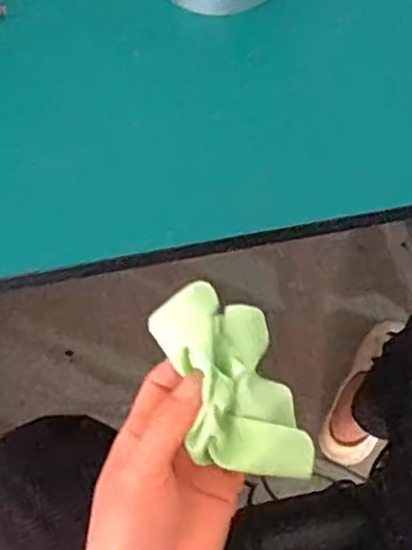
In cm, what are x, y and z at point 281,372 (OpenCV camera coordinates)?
(12.7, 16.5, 112.8)

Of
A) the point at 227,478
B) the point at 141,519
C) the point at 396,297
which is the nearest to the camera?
the point at 141,519

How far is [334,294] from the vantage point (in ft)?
3.912

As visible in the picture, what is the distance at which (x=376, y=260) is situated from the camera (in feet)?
3.932

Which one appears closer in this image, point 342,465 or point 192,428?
point 192,428

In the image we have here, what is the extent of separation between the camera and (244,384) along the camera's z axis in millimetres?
362

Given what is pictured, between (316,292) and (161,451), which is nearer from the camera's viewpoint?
(161,451)

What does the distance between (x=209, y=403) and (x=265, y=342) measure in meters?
0.055

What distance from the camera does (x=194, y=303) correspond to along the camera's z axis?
1.157 ft

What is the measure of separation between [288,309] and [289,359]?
0.302 ft

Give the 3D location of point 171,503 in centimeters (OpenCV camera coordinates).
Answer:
(-1.7, 11.7, 34.9)

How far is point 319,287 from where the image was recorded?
1.198 m

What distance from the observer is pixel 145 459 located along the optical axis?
34.7 centimetres

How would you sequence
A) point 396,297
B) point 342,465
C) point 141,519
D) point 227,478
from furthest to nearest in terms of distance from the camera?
1. point 396,297
2. point 342,465
3. point 227,478
4. point 141,519

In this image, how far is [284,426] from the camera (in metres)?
0.378

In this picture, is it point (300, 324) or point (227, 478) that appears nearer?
point (227, 478)

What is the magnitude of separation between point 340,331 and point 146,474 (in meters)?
0.861

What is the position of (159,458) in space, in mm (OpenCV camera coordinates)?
(-23, 93, 348)

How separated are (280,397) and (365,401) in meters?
0.588

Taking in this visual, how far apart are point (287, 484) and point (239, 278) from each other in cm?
35.9

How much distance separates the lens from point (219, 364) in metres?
0.361

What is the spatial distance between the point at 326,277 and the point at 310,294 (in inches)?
1.70

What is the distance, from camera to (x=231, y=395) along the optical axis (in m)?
0.359
